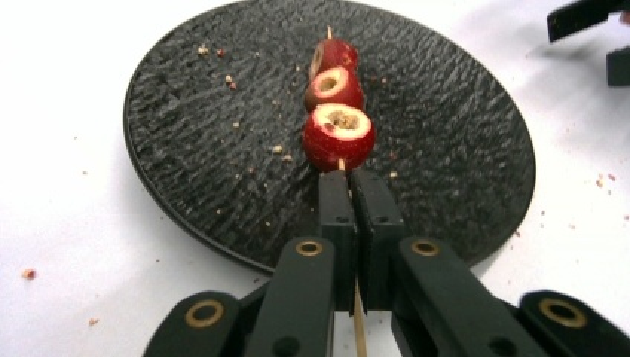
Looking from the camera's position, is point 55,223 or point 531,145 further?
point 531,145

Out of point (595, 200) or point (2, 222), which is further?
point (595, 200)

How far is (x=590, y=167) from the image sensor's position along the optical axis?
0.650 feet

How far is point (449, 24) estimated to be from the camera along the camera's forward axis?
11.26 inches

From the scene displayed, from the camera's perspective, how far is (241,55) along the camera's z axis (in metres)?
0.19

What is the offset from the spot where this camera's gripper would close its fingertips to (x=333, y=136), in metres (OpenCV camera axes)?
(-0.003, -0.023, 0.002)

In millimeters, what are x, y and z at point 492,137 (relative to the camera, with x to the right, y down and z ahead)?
(97, -22, 175)

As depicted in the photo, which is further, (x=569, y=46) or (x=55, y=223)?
(x=569, y=46)

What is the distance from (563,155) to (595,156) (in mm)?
23

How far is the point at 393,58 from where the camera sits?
216 mm

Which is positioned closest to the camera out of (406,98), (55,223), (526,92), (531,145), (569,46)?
(55,223)

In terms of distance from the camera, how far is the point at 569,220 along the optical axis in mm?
170

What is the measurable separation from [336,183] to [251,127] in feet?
0.28

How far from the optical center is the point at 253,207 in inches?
5.16

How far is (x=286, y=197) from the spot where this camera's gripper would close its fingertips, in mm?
35

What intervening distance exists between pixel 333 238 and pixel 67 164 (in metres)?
0.14

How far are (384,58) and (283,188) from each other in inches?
4.97

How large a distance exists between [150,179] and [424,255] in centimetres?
10.5

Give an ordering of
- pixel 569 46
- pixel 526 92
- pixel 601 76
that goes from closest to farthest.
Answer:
pixel 526 92 → pixel 601 76 → pixel 569 46

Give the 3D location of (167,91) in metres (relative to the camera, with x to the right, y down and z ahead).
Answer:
(-0.074, -0.043, 0.160)

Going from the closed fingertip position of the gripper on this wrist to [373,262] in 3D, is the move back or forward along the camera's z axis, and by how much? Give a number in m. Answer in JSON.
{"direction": "back", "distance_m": 0.040}

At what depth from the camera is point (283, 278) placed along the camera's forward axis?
6.1cm

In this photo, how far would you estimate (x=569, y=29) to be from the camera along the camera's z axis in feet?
0.86

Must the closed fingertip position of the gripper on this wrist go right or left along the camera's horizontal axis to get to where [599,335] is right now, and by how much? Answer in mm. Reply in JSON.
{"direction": "right", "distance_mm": 34}

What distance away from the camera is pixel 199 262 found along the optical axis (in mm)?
131

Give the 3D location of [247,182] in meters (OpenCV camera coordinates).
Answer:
(-0.030, 0.002, 0.141)

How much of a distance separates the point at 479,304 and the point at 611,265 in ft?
0.53
